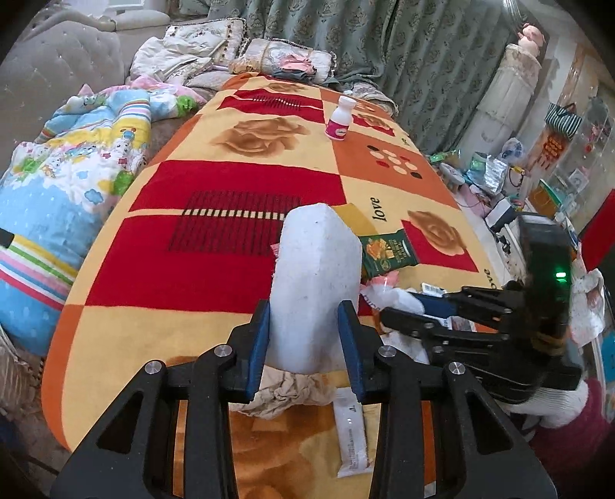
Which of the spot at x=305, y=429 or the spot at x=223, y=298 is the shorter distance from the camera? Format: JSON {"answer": "spot at x=305, y=429"}
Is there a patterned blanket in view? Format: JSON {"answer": true}
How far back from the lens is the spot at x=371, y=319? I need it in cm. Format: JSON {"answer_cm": 23.9}
